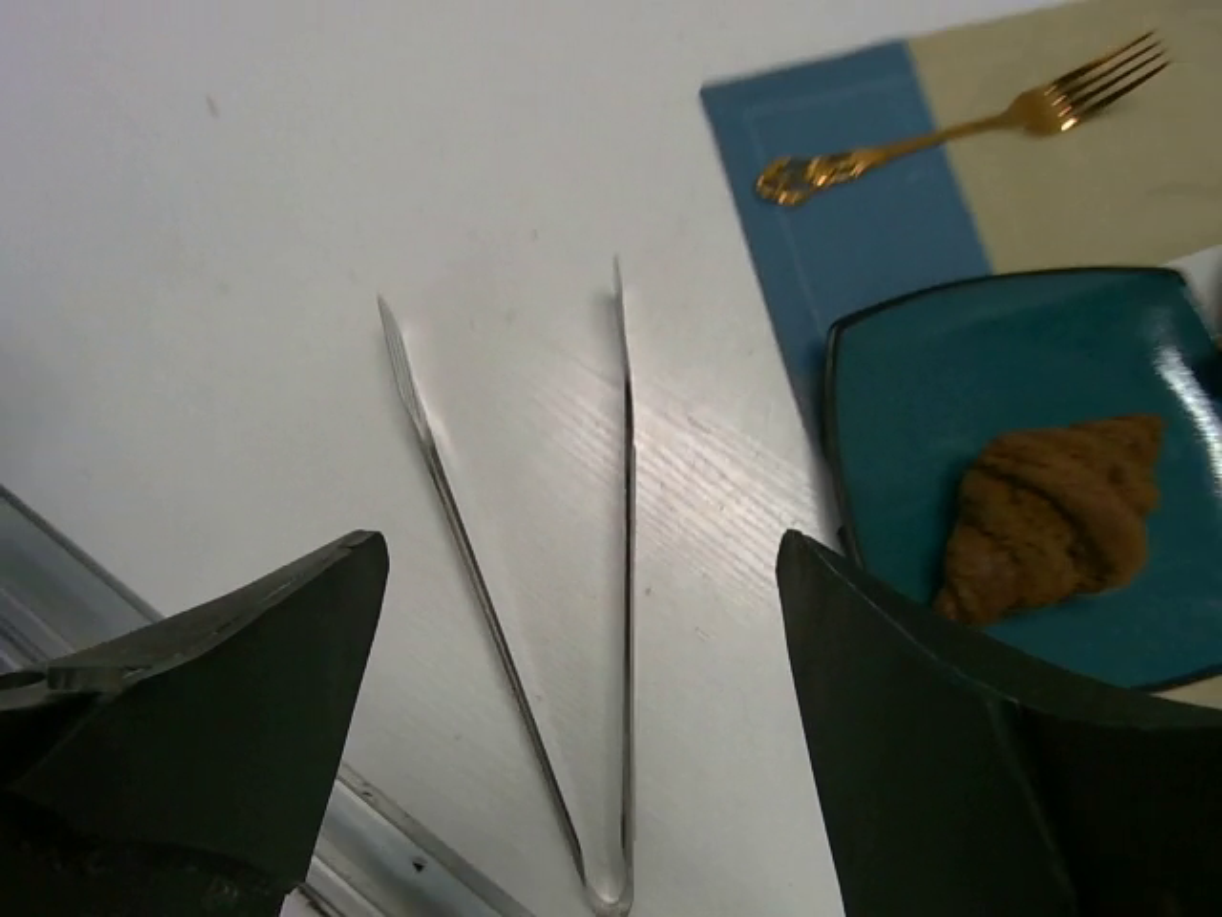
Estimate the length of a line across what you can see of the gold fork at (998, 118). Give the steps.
Physical span ≈ 22.1 cm
Opposite edges: (765, 199), (1167, 61)
Apparent span = sqrt((1167 - 765)^2 + (199 - 61)^2) = 425 px
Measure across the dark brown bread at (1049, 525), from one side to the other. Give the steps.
Physical span ≈ 6.9 cm
Opposite edges: (1036, 429), (1060, 601)
Apparent span = sqrt((1060 - 1036)^2 + (601 - 429)^2) = 174 px
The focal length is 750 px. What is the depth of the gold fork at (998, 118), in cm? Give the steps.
Depth = focal length * physical span / apparent span = 750 * 22.1 / 425 = 39.0 cm
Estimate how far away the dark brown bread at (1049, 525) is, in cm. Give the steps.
Depth = focal length * physical span / apparent span = 750 * 6.9 / 174 = 29.7 cm
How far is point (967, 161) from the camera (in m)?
0.371
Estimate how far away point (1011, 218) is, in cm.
36.3
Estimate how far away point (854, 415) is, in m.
0.324
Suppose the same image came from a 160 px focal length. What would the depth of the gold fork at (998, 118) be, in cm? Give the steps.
Depth = focal length * physical span / apparent span = 160 * 22.1 / 425 = 8.3 cm
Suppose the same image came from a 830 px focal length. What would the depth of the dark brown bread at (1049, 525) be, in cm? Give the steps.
Depth = focal length * physical span / apparent span = 830 * 6.9 / 174 = 32.9 cm
